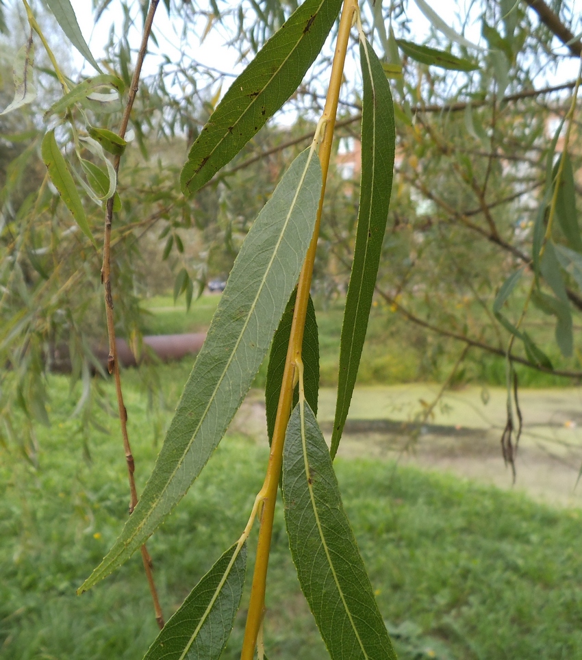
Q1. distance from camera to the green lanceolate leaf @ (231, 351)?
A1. Around 8.3 inches.

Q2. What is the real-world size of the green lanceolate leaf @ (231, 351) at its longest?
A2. That's around 4.3 inches.

